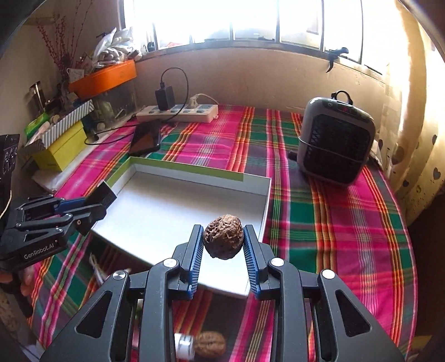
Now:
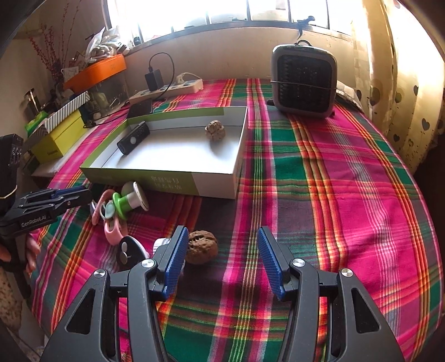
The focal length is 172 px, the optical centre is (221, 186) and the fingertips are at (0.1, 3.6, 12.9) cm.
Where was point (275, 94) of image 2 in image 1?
[301, 155]
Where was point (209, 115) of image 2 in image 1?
[227, 176]
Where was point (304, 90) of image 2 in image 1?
[334, 159]
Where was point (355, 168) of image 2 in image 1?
[364, 258]
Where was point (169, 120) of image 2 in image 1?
[179, 170]
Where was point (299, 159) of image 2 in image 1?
[313, 252]
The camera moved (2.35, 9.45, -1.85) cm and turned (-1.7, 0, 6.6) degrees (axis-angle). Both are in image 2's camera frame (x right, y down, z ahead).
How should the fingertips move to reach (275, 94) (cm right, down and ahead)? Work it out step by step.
In image 1: (301, 155)
Lens distortion: too large to triangulate
Estimated depth ≈ 26.7 cm
Right of the camera ≈ 9.8 cm
Down from the camera ≈ -16.7 cm
Offset = (right, down, depth) - fingertips = (9.8, -16.7, 26.7) - (0.1, 3.6, 12.9) = (9.7, -20.3, 13.8) cm
Would the fingertips close on that exact spot? no
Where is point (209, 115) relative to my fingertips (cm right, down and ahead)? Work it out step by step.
In image 1: (227, 176)
Lens distortion: too large to triangulate
Estimated depth ≈ 25.8 cm
Right of the camera ≈ -1.9 cm
Down from the camera ≈ -11.5 cm
Offset = (right, down, depth) - fingertips = (-1.9, -11.5, 25.8) - (0.1, 3.6, 12.9) = (-2.0, -15.1, 12.9) cm
Would the fingertips close on that exact spot? no
